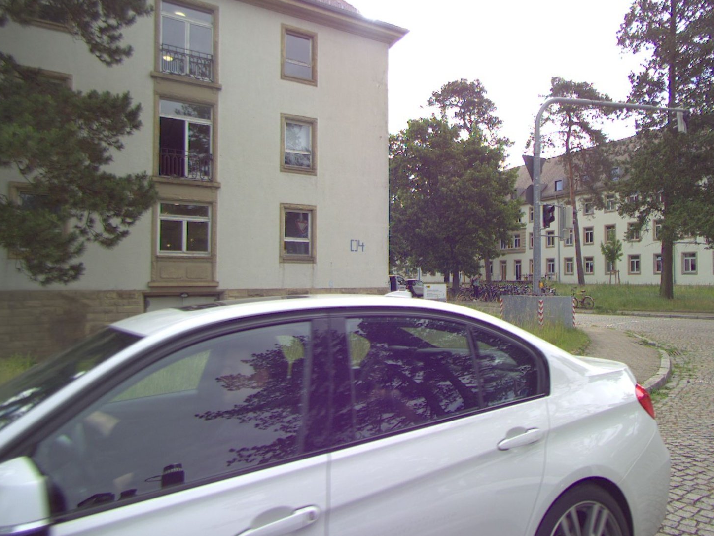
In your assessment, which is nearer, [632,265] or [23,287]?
[23,287]

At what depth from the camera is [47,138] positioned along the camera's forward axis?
30.8ft

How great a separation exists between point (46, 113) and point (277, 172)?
9.32 m

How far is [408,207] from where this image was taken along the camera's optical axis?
31667mm

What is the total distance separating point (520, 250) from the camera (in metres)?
67.1

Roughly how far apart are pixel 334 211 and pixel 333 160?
207 centimetres

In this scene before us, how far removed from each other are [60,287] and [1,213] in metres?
7.70

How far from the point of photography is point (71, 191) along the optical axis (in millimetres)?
11158

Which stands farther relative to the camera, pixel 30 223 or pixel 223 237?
pixel 223 237

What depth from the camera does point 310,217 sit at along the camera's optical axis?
783 inches

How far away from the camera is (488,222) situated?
33.3 meters

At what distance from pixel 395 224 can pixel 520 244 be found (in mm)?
37450

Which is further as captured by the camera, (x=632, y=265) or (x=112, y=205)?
(x=632, y=265)

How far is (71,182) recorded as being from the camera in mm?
11558

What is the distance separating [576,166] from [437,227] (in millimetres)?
24733

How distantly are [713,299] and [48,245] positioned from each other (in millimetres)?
26660

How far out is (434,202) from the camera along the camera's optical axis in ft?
116

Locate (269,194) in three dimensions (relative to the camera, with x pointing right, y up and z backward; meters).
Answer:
(-3.34, 2.73, -19.14)

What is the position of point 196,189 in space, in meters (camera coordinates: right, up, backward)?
(-5.73, 2.74, -17.95)

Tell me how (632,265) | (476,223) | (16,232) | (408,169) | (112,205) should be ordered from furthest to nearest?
(632,265) → (408,169) → (476,223) → (112,205) → (16,232)

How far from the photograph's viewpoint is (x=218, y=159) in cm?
1826

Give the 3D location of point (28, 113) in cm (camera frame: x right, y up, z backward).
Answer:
(-628, 285, -979)

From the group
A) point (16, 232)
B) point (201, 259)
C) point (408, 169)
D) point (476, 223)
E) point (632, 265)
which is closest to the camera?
point (16, 232)
